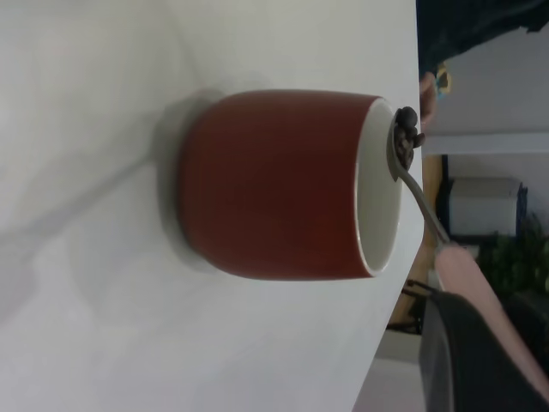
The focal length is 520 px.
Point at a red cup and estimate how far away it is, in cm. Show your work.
Position in the image: (274, 184)
Endpoints: (289, 90), (289, 280)
Size in pixels = 280 − 90 = 190 px
Physical size ≈ 8.6 cm
Depth = focal length × physical size / size in pixels = 520 × 8.6 / 190 = 23.5 cm
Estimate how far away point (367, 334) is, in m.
0.563
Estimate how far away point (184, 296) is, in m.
0.256
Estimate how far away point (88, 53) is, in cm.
19.7
